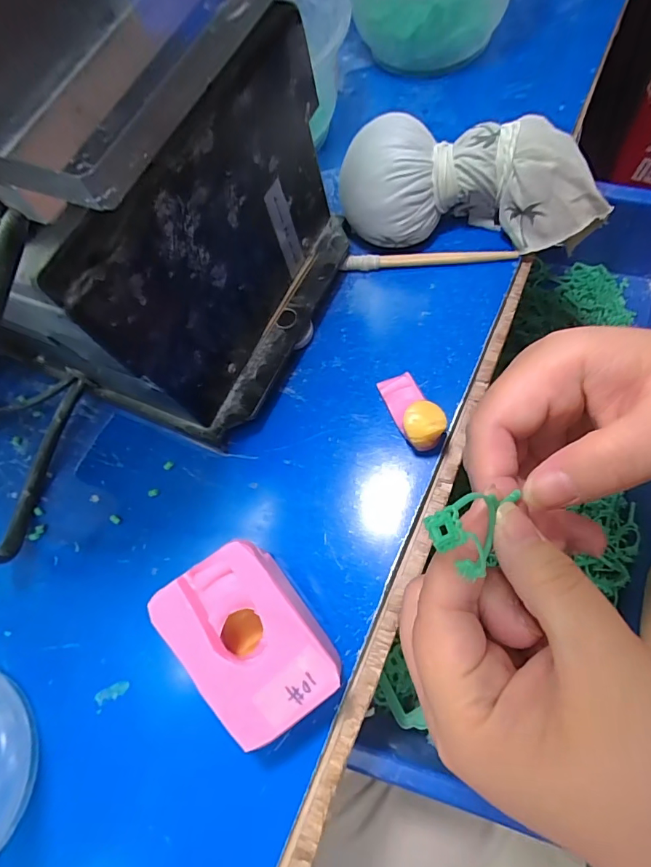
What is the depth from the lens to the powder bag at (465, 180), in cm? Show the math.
Edges: (339, 201), (611, 207)
Physical size across the view ≈ 15.2 cm
Apparent size = sqrt((611 - 339)^2 + (207 - 201)^2) = 272 px
Focal length ≈ 440 px
Depth = focal length * physical size / apparent size = 440 * 15.2 / 272 = 24.6 cm
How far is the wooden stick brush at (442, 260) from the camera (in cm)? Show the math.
Edges: (342, 264), (520, 258)
Physical size across the view ≈ 10.4 cm
Apparent size = sqrt((520 - 342)^2 + (264 - 258)^2) = 178 px
Depth = focal length * physical size / apparent size = 440 * 10.4 / 178 = 25.7 cm
